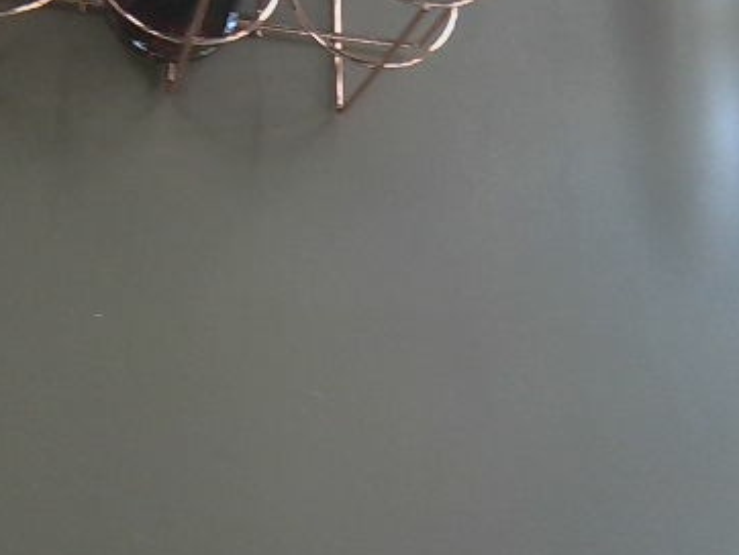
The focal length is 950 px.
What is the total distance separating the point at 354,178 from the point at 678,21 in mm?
251

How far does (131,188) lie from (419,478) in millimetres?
198

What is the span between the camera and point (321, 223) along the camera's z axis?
18.92 inches

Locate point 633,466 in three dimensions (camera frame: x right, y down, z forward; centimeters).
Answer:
(14.3, 10.2, 51.4)

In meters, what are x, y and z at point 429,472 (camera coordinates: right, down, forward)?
(0.030, 0.097, 0.471)

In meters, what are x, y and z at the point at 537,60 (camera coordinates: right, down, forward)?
(0.097, -0.126, 0.553)

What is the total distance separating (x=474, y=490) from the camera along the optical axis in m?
0.477

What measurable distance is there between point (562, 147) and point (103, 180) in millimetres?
257

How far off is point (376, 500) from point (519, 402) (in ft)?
0.312

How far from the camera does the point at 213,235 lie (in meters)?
0.459

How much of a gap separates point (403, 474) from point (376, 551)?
3.9 cm

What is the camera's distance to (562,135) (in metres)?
0.547

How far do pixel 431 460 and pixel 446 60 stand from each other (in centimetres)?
22.0

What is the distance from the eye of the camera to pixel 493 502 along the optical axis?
479 millimetres

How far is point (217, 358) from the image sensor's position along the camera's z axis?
44.6 centimetres

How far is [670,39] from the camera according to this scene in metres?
0.593

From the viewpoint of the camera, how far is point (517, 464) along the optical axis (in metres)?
0.489

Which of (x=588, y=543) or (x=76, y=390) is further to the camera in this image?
(x=588, y=543)

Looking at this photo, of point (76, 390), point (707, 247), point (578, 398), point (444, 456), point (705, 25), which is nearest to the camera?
point (76, 390)

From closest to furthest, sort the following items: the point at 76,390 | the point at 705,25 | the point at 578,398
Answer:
the point at 76,390
the point at 578,398
the point at 705,25

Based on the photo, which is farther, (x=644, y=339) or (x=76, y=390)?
(x=644, y=339)

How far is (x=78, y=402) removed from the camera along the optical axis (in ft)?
1.374

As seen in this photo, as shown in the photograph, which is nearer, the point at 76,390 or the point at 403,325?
the point at 76,390
